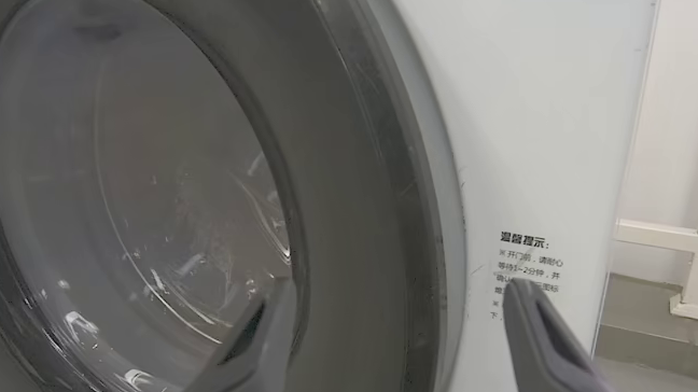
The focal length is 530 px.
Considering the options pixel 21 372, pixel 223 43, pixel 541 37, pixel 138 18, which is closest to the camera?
pixel 541 37

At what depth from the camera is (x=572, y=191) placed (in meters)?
0.217

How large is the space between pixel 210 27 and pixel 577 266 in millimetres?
199

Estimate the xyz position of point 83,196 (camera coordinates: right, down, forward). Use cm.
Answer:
(-21.1, 0.0, 42.9)

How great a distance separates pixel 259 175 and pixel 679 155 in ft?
3.001

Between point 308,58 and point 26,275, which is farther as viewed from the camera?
point 26,275

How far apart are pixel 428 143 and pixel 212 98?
0.165m

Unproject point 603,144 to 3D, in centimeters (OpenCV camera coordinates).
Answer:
(10.2, -2.1, 20.6)

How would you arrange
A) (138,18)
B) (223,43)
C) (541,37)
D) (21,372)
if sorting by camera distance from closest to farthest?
1. (541,37)
2. (223,43)
3. (138,18)
4. (21,372)

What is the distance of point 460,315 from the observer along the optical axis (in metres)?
0.251

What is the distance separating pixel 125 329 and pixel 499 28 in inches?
14.88

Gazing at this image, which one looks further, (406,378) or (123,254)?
(123,254)

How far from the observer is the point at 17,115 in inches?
15.59

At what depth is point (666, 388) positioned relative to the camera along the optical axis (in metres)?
0.907

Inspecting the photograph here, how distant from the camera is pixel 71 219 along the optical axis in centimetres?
43.5

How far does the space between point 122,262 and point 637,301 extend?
0.974m

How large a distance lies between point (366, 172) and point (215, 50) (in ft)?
0.335

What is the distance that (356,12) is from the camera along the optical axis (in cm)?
20.5

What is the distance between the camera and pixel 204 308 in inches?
16.24

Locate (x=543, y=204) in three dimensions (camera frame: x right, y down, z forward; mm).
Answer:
(83, 3, 224)

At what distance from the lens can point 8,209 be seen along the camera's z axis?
427 mm

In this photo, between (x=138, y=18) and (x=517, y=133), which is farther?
(x=138, y=18)

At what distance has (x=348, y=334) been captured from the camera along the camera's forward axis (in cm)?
25.3
